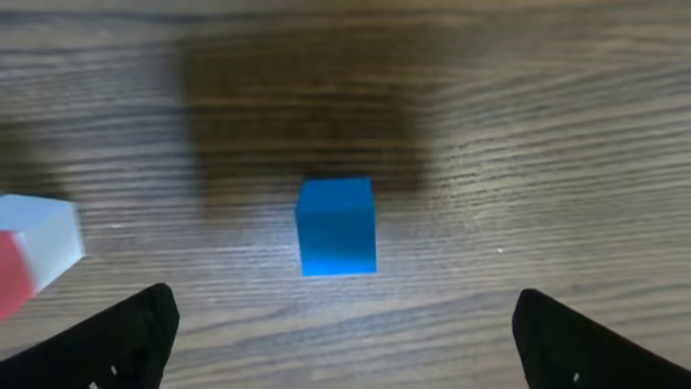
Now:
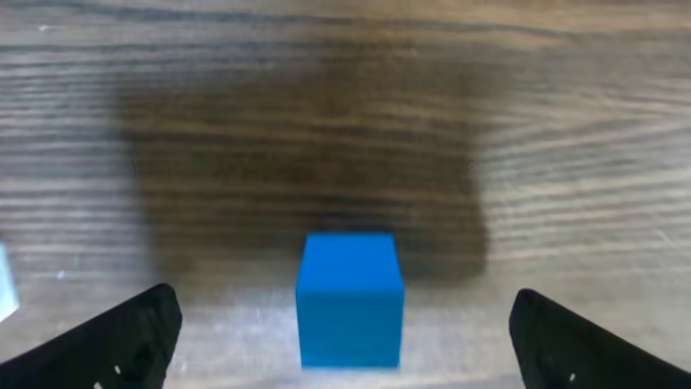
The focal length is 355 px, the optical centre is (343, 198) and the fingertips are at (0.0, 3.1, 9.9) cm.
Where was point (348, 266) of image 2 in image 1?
[334, 196]
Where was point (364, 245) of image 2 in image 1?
[346, 184]
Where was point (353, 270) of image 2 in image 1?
[337, 199]
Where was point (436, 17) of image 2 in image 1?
[388, 7]
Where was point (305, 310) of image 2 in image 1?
[303, 230]
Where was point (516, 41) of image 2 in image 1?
[447, 19]
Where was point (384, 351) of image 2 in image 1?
[363, 257]
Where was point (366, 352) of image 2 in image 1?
[349, 259]
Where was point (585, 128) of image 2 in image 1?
[508, 82]
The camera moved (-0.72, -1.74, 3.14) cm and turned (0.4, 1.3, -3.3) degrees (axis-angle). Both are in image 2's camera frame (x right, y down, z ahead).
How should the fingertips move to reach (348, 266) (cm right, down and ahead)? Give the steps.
Same point in image 1: (334, 196)
Lens distortion: small
With the camera's turn undone = (334, 196) rotated by (-0.4, -1.3, 3.3) degrees = (326, 198)
Shift in y = 198 - 266 = -68 px
Pixels from centre = 198 - 198 = 0 px
Depth = (focal length × move down - pixels from centre × move ahead) / shift = (355 × (-1.74) - 0 × 3.14) / (-68) = (-617.7 - 0) / (-68) = -617.7 / (-68) = 9.1 cm
Right of the camera = (x - centre x) × depth / focal length = (348 - 343) × 9.1 / 355 = 0.1 cm
Down from the camera = (y - centre y) × depth / focal length = (266 - 198) × 9.1 / 355 = 1.7 cm
From the fingertips = (right, down, depth) - fingertips = (0.1, 1.7, 9.1) - (0.0, 3.1, 9.9) = (0.1, -1.4, -0.8) cm
Would the fingertips close on that exact spot? maybe
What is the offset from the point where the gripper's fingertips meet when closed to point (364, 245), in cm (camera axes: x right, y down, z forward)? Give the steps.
Same point in image 1: (346, 184)
Lens distortion: small
With the camera's turn undone = (346, 184) rotated by (-0.4, -1.3, 3.3) degrees = (339, 186)
Shift in y = 186 - 245 = -59 px
Pixels from centre = 186 - 198 = -12 px
Depth = (focal length × move down - pixels from centre × move ahead) / shift = (355 × (-1.74) - (-12) × 3.14) / (-59) = (-617.7 - (-37.68)) / (-59) = -580.02 / (-59) = 9.8 cm
Right of the camera = (x - centre x) × depth / focal length = (364 - 343) × 9.8 / 355 = 0.6 cm
Down from the camera = (y - centre y) × depth / focal length = (245 - 198) × 9.8 / 355 = 1.3 cm
From the fingertips = (right, down, depth) - fingertips = (0.6, 1.3, 9.8) - (0.0, 3.1, 9.9) = (0.6, -1.8, -0.1) cm
Would the fingertips close on that exact spot? maybe
